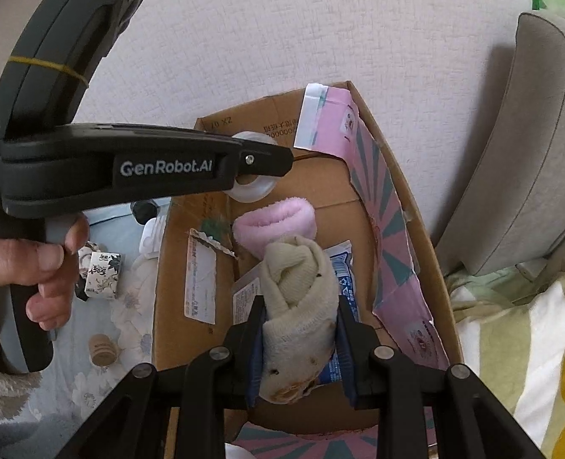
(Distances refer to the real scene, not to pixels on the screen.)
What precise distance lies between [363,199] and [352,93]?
0.11 m

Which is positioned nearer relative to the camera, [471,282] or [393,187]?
[393,187]

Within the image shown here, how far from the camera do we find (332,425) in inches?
5.96

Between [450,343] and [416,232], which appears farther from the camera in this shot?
[416,232]

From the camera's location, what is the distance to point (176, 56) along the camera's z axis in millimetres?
203

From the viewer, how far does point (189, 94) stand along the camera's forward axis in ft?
0.79

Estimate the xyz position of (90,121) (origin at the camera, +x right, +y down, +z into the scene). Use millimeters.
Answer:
(-252, -141, 246)

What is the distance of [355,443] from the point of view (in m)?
0.11

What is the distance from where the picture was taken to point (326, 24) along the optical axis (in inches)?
7.26

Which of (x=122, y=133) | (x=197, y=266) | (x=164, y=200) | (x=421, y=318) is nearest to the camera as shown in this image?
(x=122, y=133)

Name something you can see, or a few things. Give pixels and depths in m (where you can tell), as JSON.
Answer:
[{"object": "open cardboard box", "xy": [181, 245], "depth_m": 0.179}, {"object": "blue-white packet", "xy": [342, 270]}, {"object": "roll", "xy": [252, 192]}, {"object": "rolled cream sock", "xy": [298, 287], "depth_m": 0.104}, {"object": "cork-like stopper", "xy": [102, 350], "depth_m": 0.217}, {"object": "pink rolled sock", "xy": [275, 220], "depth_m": 0.219}]

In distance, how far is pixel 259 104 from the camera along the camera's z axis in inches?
9.78

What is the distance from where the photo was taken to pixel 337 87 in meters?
0.23

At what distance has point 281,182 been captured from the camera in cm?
29.4

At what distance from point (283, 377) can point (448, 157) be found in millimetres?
356

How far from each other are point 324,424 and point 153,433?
0.507 feet

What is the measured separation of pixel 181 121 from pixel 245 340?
10.46 inches

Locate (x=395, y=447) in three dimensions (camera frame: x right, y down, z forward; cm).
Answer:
(2.5, 4.9, 3.8)
